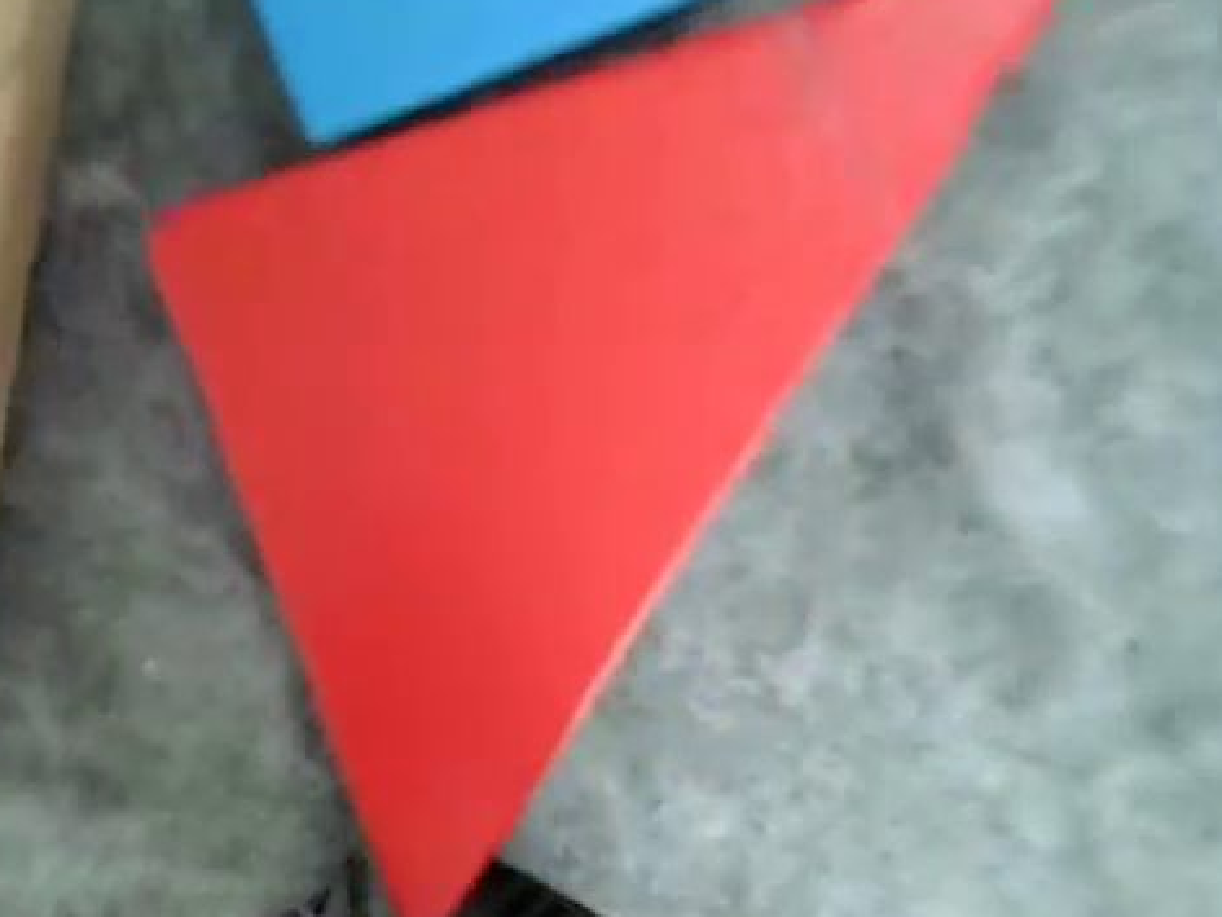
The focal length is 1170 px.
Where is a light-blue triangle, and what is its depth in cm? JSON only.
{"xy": [459, 24], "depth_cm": 7.7}
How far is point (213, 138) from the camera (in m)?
0.085
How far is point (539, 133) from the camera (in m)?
0.078
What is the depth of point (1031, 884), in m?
0.118
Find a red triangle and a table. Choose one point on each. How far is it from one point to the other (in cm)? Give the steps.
Red triangle: pixel (537, 410), depth ≈ 8.5 cm
Table: pixel (1029, 747), depth ≈ 10.9 cm
Offset in the image plane ≈ 5.4 cm
Depth offset = 10.9 - 8.5 = 2.4 cm
Distance = sqrt(offset in the image plane^2 + depth offset^2) = sqrt(5.4^2 + 2.4^2) = 5.9 cm
